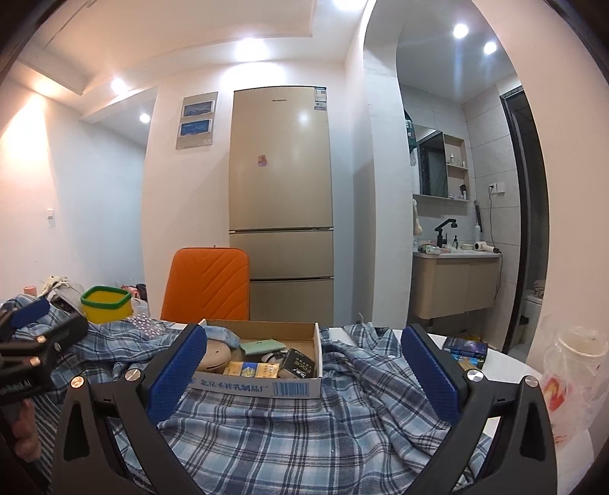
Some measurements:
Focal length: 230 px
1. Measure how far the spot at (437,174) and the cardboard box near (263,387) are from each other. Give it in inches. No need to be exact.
They're about 76 inches apart.
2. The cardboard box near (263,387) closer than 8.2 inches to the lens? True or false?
False
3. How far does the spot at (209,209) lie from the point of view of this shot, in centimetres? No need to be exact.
Somewhere near 158 centimetres.
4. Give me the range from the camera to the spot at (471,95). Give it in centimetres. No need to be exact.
The spot at (471,95) sits about 139 centimetres away.
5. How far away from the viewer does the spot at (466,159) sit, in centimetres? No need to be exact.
It's about 159 centimetres away.
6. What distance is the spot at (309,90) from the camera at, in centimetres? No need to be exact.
Maybe 105 centimetres.
